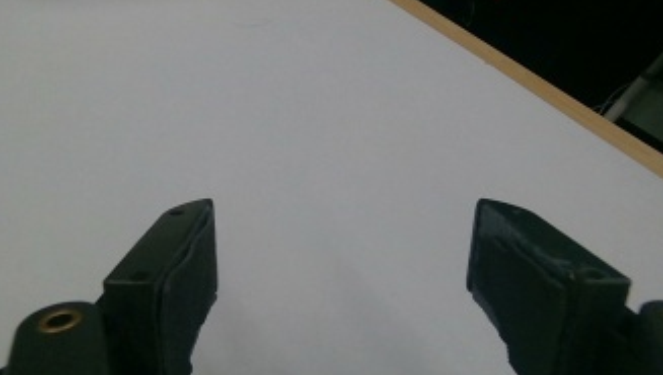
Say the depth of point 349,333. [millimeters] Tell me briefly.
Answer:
From the lens, point 349,333 is about 177 mm away.
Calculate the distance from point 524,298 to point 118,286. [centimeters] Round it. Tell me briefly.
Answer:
The straight-line distance between point 524,298 and point 118,286 is 7 cm.
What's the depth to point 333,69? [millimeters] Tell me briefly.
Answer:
The distance between the lens and point 333,69 is 324 mm.
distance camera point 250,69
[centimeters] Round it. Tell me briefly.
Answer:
The estimated depth of point 250,69 from the camera is 29 cm.
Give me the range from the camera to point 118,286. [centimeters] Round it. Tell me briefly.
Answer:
Point 118,286 lies at roughly 7 cm from the camera.
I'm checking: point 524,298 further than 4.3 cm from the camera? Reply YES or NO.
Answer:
YES
